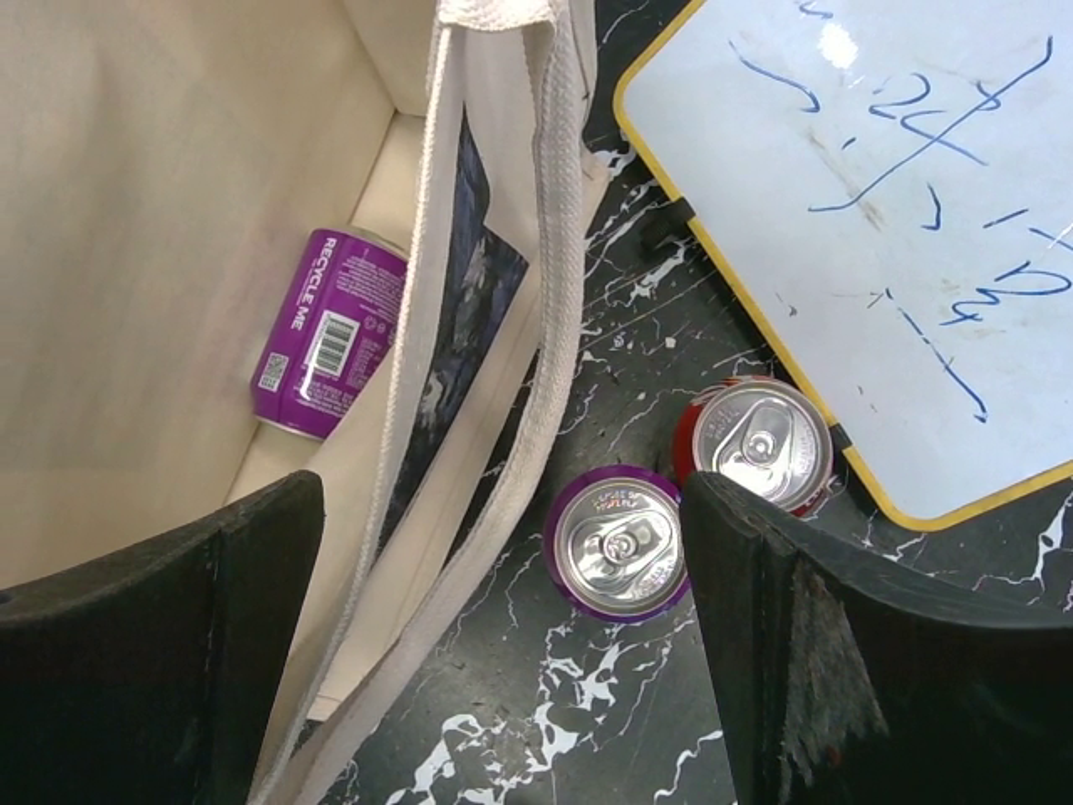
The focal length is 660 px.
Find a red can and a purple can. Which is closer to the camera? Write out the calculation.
Red can: pixel (755, 431), depth ~ 26.1 cm
Purple can: pixel (332, 331), depth ~ 34.2 cm
Compare the depths: 26.1 < 34.2
Closer: red can
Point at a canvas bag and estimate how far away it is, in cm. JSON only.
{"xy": [165, 188], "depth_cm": 27.5}
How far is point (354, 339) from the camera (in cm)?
34.6
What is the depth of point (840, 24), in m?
0.315
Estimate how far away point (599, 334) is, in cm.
39.3
